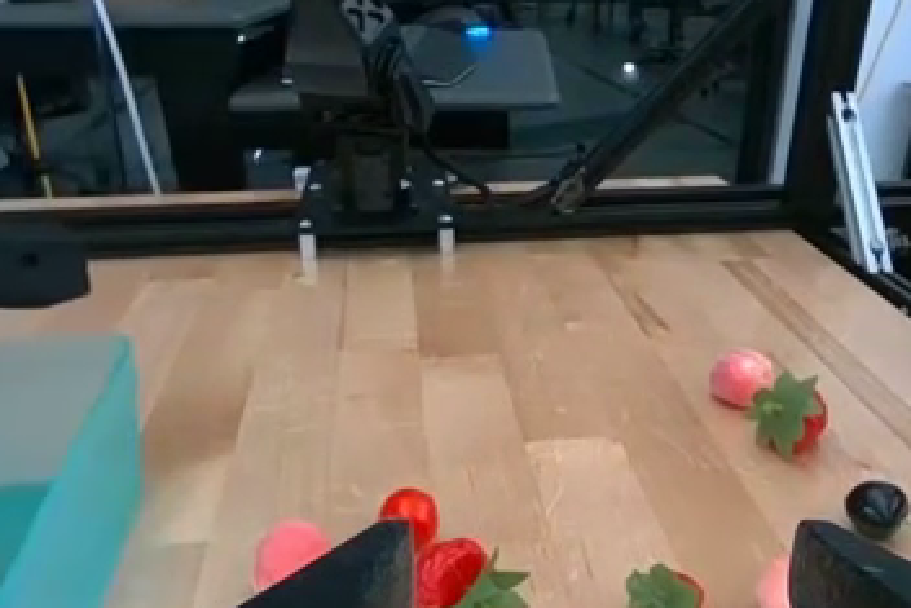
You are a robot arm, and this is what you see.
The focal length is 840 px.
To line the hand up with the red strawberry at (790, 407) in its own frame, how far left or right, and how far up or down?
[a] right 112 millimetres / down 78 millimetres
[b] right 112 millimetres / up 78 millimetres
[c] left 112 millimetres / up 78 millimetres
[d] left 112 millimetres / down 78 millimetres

a

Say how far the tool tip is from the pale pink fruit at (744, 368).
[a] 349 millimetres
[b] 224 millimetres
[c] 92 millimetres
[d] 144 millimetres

a

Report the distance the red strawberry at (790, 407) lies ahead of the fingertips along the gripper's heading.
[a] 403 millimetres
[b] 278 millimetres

b

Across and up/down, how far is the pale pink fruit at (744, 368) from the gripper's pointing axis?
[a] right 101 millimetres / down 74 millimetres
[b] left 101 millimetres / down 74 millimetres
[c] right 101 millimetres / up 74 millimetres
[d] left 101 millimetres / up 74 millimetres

a

